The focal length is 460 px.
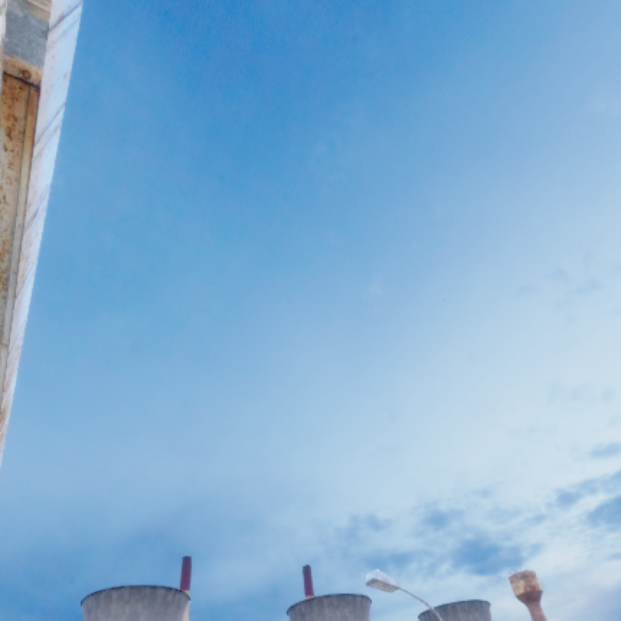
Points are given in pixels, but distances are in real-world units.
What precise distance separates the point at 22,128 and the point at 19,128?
25mm

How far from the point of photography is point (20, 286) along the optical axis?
5.91 metres

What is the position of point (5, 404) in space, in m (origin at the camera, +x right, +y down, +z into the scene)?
(-4.87, 1.55, 7.31)

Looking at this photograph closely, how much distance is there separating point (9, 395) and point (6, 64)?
537 cm

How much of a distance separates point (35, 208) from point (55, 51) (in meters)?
1.78

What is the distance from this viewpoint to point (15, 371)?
7.38 m

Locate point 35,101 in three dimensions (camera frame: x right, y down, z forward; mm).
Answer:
(-2495, -1857, 4382)

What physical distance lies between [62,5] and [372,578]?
13071 mm

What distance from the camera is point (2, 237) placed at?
5218 mm

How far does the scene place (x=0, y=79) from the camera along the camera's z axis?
4.22m

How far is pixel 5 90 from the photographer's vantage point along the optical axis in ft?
14.1

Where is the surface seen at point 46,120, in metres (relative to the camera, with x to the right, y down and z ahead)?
(-2.66, -1.88, 4.86)

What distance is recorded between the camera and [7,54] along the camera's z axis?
13.5ft

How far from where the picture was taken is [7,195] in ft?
16.1

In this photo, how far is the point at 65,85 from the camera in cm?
527

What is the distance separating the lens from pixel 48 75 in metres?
4.44
